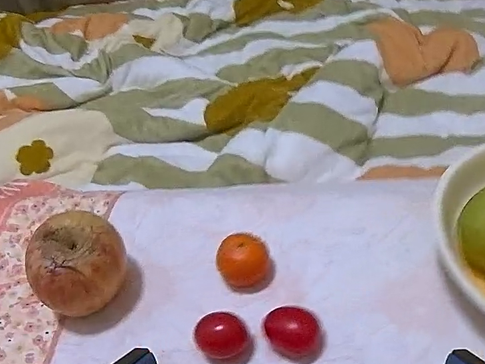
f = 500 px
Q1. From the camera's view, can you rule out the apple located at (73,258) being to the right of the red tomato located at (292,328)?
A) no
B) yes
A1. B) yes

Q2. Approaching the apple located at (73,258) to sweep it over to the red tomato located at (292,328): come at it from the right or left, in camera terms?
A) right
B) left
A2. B) left

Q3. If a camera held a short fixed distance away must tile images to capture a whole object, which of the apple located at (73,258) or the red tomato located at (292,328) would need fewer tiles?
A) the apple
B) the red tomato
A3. B) the red tomato

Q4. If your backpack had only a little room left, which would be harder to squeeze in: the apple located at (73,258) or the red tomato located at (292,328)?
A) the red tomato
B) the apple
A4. B) the apple

